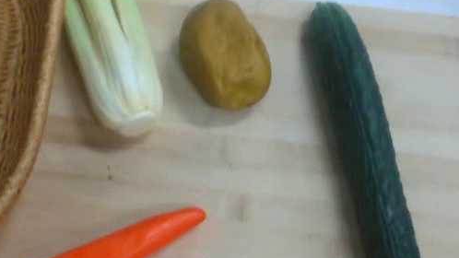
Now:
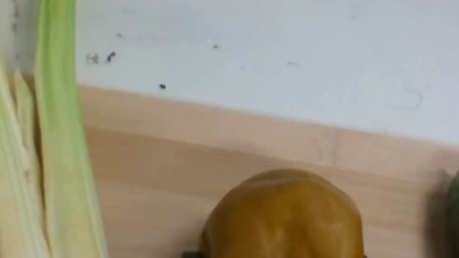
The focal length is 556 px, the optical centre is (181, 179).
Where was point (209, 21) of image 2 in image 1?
out of view
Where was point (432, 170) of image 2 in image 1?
[305, 12]
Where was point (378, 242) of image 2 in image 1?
[278, 45]
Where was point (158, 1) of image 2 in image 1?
out of view
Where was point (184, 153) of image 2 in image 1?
[182, 9]
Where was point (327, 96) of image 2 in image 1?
out of view
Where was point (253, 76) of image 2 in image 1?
out of view
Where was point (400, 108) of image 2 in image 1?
out of view
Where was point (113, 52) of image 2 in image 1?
out of view
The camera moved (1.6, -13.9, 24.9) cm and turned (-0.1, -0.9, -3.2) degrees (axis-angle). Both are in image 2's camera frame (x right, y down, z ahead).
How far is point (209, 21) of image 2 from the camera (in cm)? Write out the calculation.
Same point in image 1: out of view, so can't triangulate
Depth ≈ 29.0 cm
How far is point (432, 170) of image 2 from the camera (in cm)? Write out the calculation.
Same point in image 1: (305, 12)
Lens distortion: small
With the camera's turn undone = (305, 12) rotated by (0.1, 0.9, 3.2) degrees = (323, 18)
Parallax in y = 18 - 170 = -152 px
Pixels from centre = 18 - 179 = -161 px
Depth = (focal length · move down - pixels from centre · move ahead) / parallax = (556 · (-13.9) - (-161) · 24.9) / (-152) = (-7728.4 - (-4008.9)) / (-152) = -3719.5 / (-152) = 24.5 cm
